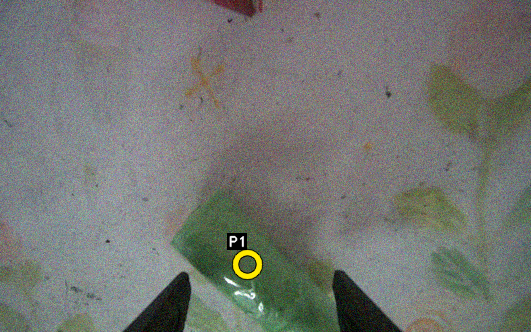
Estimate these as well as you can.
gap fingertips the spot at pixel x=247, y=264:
0.5 inches
